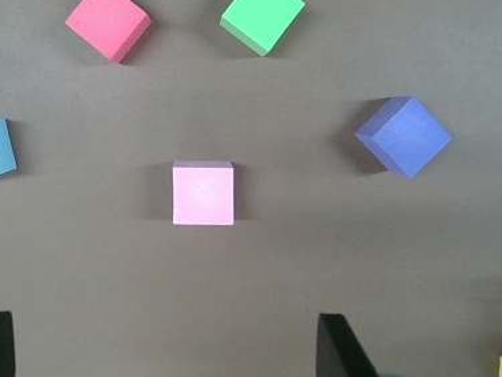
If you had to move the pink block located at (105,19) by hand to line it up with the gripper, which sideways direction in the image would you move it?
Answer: Right.
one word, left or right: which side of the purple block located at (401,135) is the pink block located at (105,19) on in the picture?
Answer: Left.
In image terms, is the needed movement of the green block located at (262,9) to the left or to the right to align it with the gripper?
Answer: Left.
